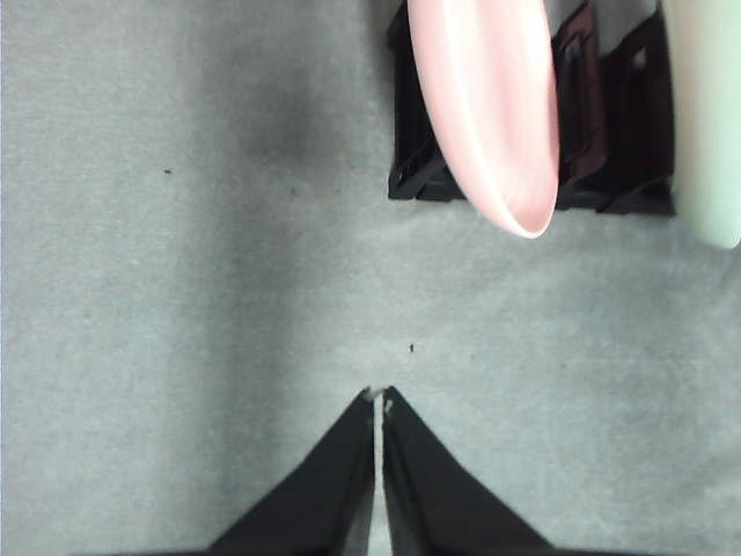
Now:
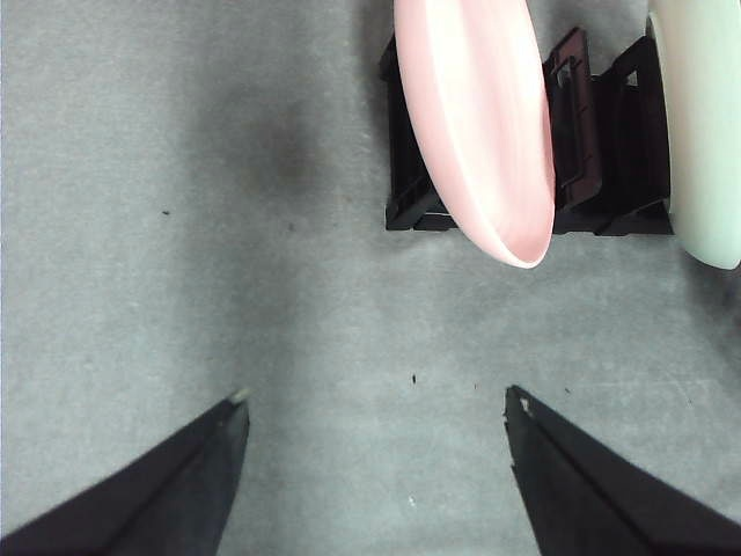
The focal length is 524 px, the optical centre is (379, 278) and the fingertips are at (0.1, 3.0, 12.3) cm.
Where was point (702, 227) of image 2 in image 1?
[702, 208]
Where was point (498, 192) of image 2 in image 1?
[503, 163]
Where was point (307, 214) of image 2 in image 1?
[309, 180]
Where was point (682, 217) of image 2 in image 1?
[684, 197]
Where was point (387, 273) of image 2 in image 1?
[388, 242]
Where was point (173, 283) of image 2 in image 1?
[173, 242]
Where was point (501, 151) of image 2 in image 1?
[507, 122]
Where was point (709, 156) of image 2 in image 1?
[713, 135]
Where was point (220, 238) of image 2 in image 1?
[222, 199]
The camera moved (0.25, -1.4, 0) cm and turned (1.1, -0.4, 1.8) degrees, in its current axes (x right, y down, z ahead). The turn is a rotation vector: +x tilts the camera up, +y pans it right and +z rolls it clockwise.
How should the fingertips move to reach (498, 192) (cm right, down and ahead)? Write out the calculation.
Same point in image 1: (503, 163)
Lens distortion: small
Corrected for the turn = (503, 163) rotated by (-1.1, 0.4, -1.8) degrees = (503, 169)
Disparity in y = 169 - 192 = -23 px
Pixels from centre = 169 - 278 = -109 px
Depth = (focal length * move down - pixels from centre * move ahead) / disparity = (524 * (-1.4) - (-109) * 0) / (-23) = (-733.6 - 0) / (-23) = -733.6 / (-23) = 31.9 cm
Right of the camera = (x - centre x) * depth / focal length = (498 - 379) * 31.9 / 524 = 7.2 cm
Down from the camera = (y - centre y) * depth / focal length = (192 - 278) * 31.9 / 524 = -5.2 cm
Offset = (right, down, depth) - fingertips = (7.2, -5.2, 31.9) - (0.1, 3.0, 12.3) = (7.1, -8.2, 19.6) cm
If I closed now, would that point be between the fingertips? no
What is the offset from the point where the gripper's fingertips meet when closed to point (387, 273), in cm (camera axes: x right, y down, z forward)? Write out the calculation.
Same point in image 1: (388, 242)
Lens distortion: small
Corrected for the turn = (388, 242) rotated by (-1.1, 0.4, -1.8) degrees = (391, 252)
Disparity in y = 252 - 273 = -21 px
Pixels from centre = 252 - 278 = -26 px
Depth = (focal length * move down - pixels from centre * move ahead) / disparity = (524 * (-1.4) - (-26) * 0) / (-21) = (-733.6 - 0) / (-21) = -733.6 / (-21) = 34.9 cm
Right of the camera = (x - centre x) * depth / focal length = (387 - 379) * 34.9 / 524 = 0.5 cm
Down from the camera = (y - centre y) * depth / focal length = (273 - 278) * 34.9 / 524 = -0.3 cm
Offset = (right, down, depth) - fingertips = (0.5, -0.3, 34.9) - (0.1, 3.0, 12.3) = (0.4, -3.3, 22.6) cm
If I closed now, would that point be between the fingertips? no
